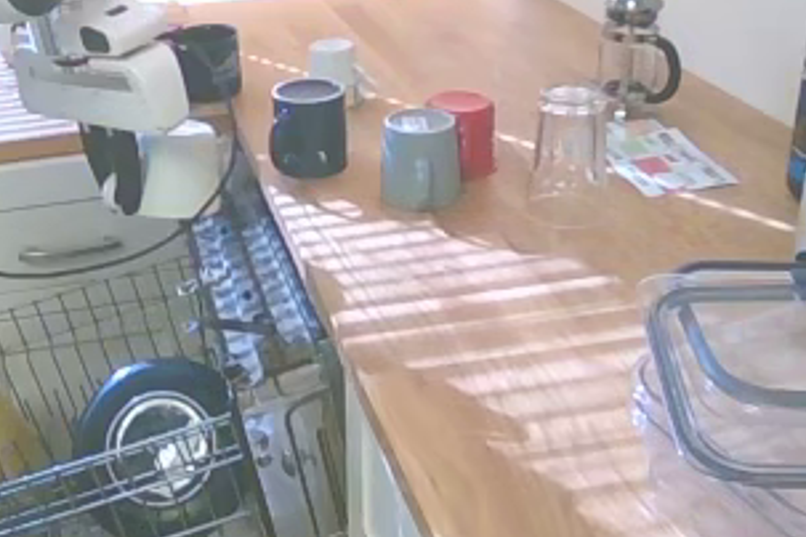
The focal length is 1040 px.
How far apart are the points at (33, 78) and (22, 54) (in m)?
0.025
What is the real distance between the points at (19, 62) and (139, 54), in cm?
16.7
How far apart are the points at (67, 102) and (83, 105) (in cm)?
2.3
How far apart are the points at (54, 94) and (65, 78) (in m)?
0.026
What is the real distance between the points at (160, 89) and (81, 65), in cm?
8.3
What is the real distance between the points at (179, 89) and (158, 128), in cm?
3.9
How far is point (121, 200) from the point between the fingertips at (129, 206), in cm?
1.1
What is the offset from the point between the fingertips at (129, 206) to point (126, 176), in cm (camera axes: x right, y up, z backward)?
0.2, 2.9, 3.2
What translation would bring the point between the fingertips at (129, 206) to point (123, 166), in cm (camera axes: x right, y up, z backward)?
0.1, 3.9, 3.9
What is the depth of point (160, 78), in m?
0.886
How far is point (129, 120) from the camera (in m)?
0.920
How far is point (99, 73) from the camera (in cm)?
92.1
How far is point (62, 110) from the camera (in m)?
0.979
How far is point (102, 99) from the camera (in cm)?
93.1
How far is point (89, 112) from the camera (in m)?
0.953
